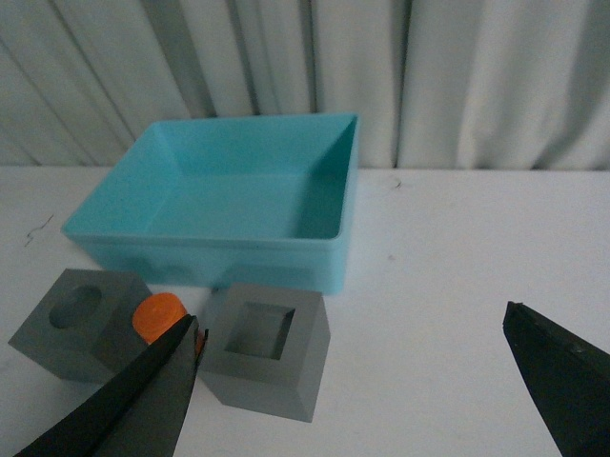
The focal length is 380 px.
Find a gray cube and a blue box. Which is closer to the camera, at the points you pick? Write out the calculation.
Gray cube: at (270, 333), depth ≈ 32.9 cm
Blue box: at (162, 202), depth ≈ 58.8 cm
Comparison: 32.9 < 58.8
Closer to the camera: gray cube
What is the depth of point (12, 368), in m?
0.425
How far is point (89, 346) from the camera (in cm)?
33.0
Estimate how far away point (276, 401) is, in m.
0.316
